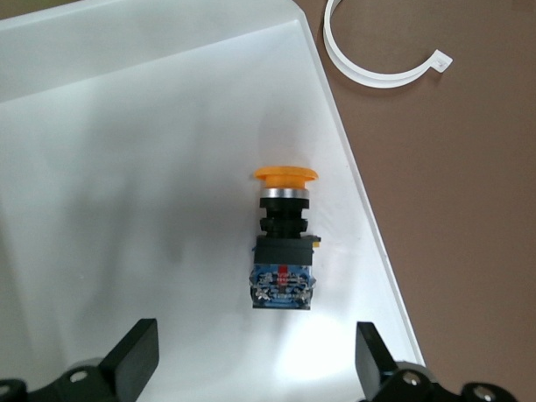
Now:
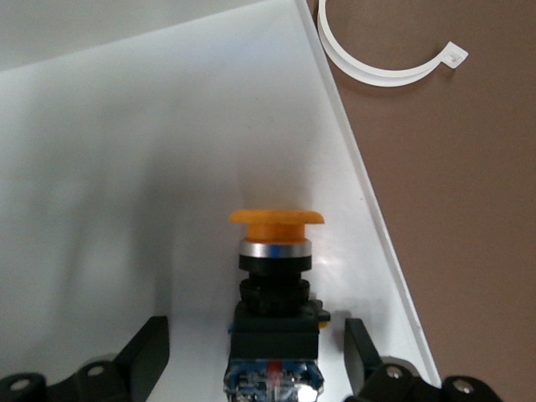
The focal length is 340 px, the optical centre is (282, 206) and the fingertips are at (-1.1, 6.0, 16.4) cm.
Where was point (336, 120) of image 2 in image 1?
[329, 110]
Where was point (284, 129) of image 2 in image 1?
[291, 116]
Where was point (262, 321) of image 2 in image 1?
[275, 240]
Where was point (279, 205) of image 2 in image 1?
[287, 165]
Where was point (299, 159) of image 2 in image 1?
[302, 138]
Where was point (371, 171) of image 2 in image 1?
[358, 151]
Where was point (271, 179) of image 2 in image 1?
[281, 150]
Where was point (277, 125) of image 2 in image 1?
[286, 114]
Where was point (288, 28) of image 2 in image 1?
[295, 45]
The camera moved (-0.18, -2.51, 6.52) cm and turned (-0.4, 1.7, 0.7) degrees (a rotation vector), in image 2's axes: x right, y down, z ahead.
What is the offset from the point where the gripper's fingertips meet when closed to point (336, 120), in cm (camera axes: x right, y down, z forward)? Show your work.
Match in image 1: (329, 110)
Lens distortion: small
Without the rotation = (329, 110) rotated by (0.4, -1.7, -0.7) degrees = (318, 107)
Disparity in x = 318 - 336 = -18 px
Pixels from centre = 318 - 282 = 36 px
Depth = (focal length · move right - pixels from centre · move ahead) / disparity = (340 · (-0.18) - 36 · 6.52) / (-18) = (-61.2 - 234.72) / (-18) = -295.92 / (-18) = 16.4 cm
Right of the camera = (x - centre x) · depth / focal length = (336 - 282) · 16.4 / 340 = 2.6 cm
Down from the camera = (y - centre y) · depth / focal length = (120 - 206) · 16.4 / 340 = -4.1 cm
From the fingertips = (right, down, depth) - fingertips = (2.6, -4.1, 16.4) - (-1.1, 6.0, 16.4) = (3.7, -10.1, 0.0) cm
Between the fingers? no
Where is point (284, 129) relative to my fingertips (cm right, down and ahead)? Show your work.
Match in image 1: (291, 116)
Lens distortion: small
Without the rotation = (291, 116) rotated by (0.4, -1.7, -0.7) degrees = (280, 113)
Disparity in y = 113 - 129 = -16 px
Pixels from centre = 113 - 206 = -93 px
Depth = (focal length · move down - pixels from centre · move ahead) / disparity = (340 · (-2.51) - (-93) · 6.52) / (-16) = (-853.4 - (-606.36)) / (-16) = -247.04 / (-16) = 15.4 cm
Right of the camera = (x - centre x) · depth / focal length = (284 - 282) · 15.4 / 340 = 0.1 cm
Down from the camera = (y - centre y) · depth / focal length = (129 - 206) · 15.4 / 340 = -3.5 cm
From the fingertips = (right, down, depth) - fingertips = (0.1, -3.5, 15.4) - (-1.1, 6.0, 16.4) = (1.2, -9.5, -1.0) cm
Between the fingers? no
